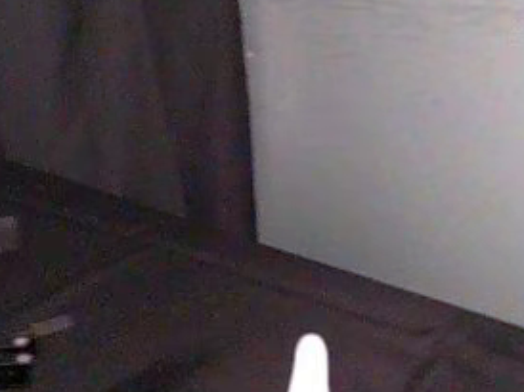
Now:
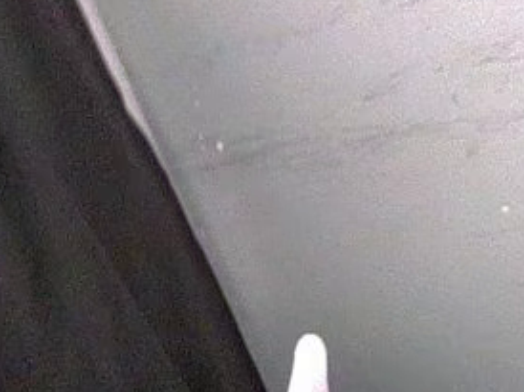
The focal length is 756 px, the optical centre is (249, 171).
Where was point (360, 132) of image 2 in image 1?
out of view
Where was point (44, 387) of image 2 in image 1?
[44, 152]
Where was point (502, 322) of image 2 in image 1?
out of view
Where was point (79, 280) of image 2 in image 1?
[112, 57]
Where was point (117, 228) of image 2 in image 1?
[169, 17]
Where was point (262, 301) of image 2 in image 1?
[288, 144]
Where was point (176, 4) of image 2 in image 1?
out of view
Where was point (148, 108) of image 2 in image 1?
out of view
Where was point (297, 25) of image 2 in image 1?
out of view
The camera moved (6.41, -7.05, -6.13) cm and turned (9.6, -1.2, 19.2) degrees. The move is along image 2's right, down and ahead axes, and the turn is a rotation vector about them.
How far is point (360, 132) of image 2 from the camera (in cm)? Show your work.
Match in image 1: out of view, so can't triangulate
Depth ≈ 84.7 cm
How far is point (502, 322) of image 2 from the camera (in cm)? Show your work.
Match in image 1: out of view, so can't triangulate
Depth ≈ 85.6 cm
